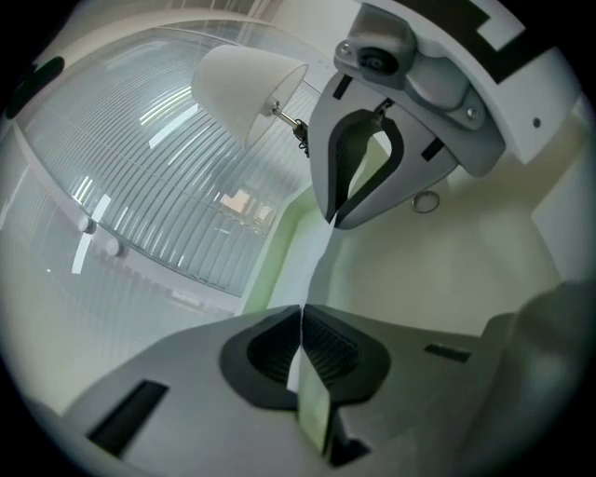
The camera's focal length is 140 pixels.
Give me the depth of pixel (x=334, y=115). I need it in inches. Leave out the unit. 2.8
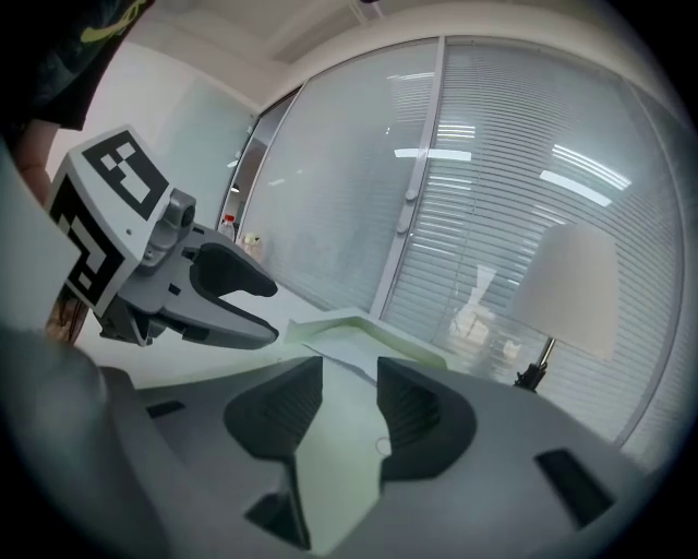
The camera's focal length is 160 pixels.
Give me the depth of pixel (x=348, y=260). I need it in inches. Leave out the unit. 20.4
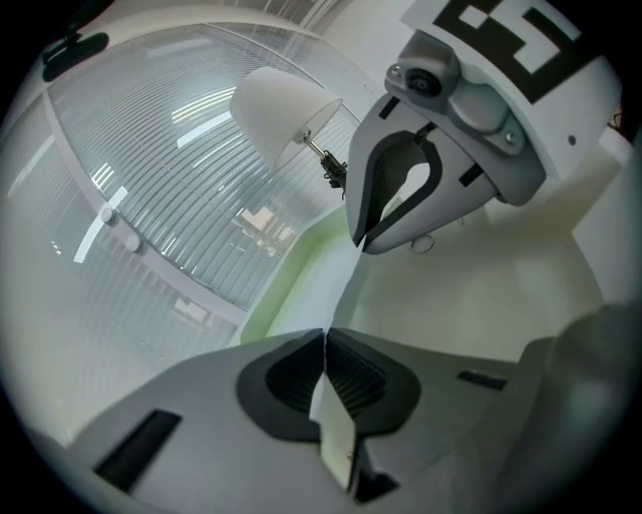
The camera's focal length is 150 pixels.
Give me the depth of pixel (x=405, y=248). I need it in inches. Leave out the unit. 6.2
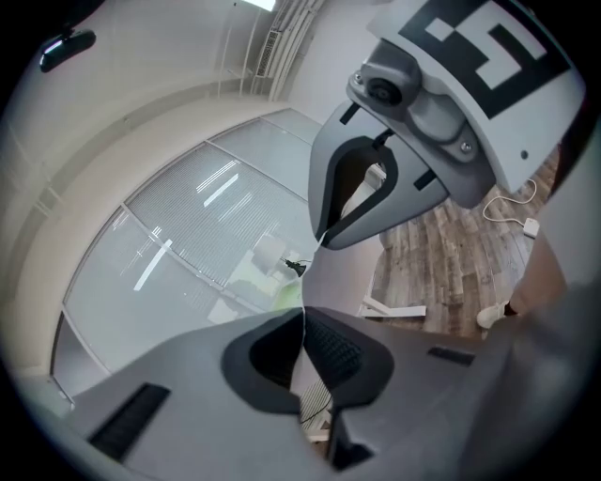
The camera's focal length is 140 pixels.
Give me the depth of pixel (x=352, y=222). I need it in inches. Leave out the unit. 3.9
